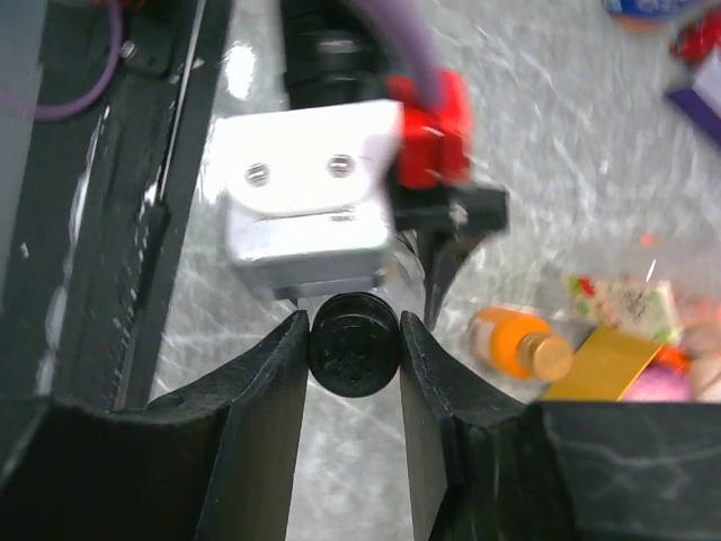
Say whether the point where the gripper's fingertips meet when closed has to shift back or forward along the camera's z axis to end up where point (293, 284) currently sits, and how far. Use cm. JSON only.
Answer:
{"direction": "back", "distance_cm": 3.2}

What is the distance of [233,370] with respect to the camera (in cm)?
9.4

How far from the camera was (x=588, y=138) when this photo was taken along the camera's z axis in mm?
501

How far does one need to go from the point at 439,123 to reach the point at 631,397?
409 mm

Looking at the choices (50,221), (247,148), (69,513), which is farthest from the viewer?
(50,221)

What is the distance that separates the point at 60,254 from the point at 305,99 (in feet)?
1.201

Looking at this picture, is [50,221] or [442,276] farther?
[50,221]

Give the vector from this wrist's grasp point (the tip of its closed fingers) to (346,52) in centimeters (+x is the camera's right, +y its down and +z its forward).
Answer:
(-0.3, -9.9, 1.5)

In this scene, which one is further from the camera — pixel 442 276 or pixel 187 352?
pixel 187 352

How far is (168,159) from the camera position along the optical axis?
437mm

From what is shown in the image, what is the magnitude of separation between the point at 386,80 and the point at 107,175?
36.2 centimetres

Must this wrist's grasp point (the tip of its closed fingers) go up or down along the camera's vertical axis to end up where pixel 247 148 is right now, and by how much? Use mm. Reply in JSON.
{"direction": "up", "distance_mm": 48}

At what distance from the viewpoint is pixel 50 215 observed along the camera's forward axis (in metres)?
0.416

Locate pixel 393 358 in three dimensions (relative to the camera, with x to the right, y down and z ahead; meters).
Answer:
(0.008, 0.028, 0.135)

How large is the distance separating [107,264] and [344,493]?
1.107 feet

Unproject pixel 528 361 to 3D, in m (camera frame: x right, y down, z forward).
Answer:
(0.136, 0.079, 0.377)

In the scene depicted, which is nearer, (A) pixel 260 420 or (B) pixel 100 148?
(A) pixel 260 420

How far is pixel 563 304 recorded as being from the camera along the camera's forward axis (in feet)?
1.653

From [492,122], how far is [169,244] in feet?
1.194

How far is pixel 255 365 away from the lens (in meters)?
0.096

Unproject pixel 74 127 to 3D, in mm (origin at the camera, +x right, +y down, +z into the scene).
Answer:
(-279, -133, 416)

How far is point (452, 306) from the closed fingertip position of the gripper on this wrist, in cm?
34.9

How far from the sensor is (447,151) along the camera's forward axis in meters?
0.093

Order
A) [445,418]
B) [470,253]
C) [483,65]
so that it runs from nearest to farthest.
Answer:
[445,418] < [470,253] < [483,65]

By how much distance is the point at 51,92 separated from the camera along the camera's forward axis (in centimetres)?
41.1

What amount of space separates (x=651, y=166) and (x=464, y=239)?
0.463 m

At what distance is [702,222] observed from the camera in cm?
52.8
